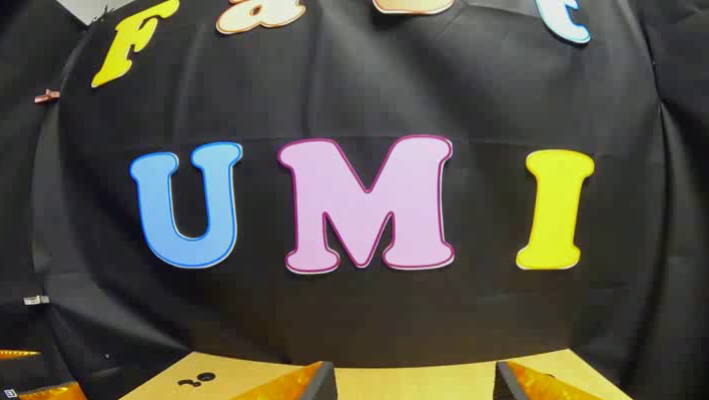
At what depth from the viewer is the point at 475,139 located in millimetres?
620

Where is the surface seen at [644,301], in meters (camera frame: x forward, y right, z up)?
(0.562, 0.769, -0.298)

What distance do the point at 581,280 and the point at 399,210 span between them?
0.48 m

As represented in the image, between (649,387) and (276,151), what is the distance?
120.4 centimetres

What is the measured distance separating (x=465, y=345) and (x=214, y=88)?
0.90 m

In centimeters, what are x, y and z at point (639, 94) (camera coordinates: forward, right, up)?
(56.0, 72.6, 35.1)

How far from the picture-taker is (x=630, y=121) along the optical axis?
1.858ft

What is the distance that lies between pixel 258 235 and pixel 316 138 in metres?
0.26

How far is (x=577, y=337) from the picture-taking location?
60.6cm

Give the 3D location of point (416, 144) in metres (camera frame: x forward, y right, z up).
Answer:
(0.631, 0.120, 0.127)

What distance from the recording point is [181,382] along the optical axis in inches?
24.37

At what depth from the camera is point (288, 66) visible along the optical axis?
0.66 meters

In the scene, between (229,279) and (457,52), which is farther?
(229,279)

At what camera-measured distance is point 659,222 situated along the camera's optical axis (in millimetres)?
557

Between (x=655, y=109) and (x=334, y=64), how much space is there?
84.7 cm

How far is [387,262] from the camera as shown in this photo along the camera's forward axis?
640 millimetres

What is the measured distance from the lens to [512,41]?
1.976ft

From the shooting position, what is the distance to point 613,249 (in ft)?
1.90

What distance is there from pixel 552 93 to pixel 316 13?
588mm

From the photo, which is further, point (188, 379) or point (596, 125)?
point (188, 379)
